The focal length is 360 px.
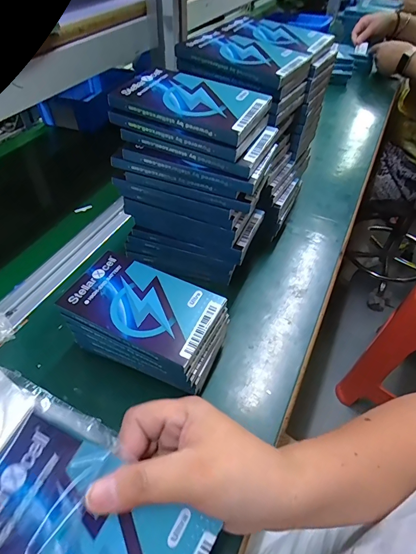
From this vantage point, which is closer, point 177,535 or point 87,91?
point 177,535

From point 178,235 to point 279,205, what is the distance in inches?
5.67

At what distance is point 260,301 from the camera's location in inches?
16.92

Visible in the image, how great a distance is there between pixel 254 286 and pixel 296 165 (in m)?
0.191

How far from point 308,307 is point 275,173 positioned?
6.73 inches

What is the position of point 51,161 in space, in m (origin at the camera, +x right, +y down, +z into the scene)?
(-0.341, -0.252, 0.797)

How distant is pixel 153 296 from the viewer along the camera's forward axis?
0.327 meters

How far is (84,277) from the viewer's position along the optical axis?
0.342m

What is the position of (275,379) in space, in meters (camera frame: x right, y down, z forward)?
(0.067, 0.102, 0.360)

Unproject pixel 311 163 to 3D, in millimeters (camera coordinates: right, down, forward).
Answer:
(179, -196, 629)

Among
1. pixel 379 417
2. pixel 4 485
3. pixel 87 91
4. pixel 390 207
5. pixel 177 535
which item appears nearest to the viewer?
pixel 4 485

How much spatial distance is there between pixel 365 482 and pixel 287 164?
37.2 centimetres

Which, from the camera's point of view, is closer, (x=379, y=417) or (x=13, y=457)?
(x=13, y=457)

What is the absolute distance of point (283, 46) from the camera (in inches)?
16.50

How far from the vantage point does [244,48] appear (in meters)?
0.400

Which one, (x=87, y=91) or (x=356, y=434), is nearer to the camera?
(x=356, y=434)

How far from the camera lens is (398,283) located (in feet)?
4.463

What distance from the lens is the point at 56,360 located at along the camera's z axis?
0.369 meters

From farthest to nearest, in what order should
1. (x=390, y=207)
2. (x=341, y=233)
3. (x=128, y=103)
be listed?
(x=390, y=207) > (x=341, y=233) > (x=128, y=103)

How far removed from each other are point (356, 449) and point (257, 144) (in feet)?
0.885

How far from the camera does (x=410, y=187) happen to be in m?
0.987

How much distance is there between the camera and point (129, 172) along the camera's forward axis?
367 mm

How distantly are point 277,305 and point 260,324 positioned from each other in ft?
0.121
